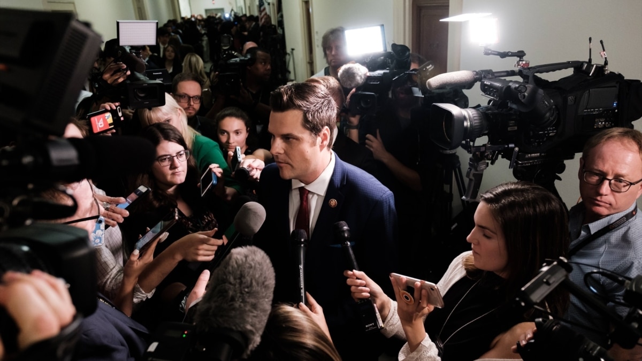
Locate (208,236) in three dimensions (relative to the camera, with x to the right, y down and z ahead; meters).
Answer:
(-0.38, 0.19, 1.38)

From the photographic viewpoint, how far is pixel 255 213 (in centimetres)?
124

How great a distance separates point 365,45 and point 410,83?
124 centimetres

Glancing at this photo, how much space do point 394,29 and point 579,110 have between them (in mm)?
2998

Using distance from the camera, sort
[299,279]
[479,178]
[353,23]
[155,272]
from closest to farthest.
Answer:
[299,279] → [155,272] → [479,178] → [353,23]

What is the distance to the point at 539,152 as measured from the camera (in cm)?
183

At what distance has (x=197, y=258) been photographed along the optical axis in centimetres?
135

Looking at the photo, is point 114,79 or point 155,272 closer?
point 155,272

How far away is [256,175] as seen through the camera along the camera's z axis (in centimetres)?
205

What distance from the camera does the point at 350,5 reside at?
5.68 meters

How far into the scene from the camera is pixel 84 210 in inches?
47.4

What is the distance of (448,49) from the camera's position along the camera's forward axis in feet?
11.9

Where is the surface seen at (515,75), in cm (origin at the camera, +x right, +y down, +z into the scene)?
(86, -47, 181)

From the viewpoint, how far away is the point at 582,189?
1604 millimetres

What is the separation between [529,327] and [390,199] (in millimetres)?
666

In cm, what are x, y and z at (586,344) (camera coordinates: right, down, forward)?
(47, 29, 72)

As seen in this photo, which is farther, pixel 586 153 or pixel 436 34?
pixel 436 34

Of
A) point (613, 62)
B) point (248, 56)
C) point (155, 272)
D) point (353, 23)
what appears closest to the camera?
point (155, 272)

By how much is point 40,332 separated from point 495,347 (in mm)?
1176

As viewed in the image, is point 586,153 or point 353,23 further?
point 353,23

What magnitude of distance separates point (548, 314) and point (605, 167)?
979 millimetres

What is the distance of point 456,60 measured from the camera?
3.52 metres

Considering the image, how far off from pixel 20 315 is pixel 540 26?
3126 millimetres
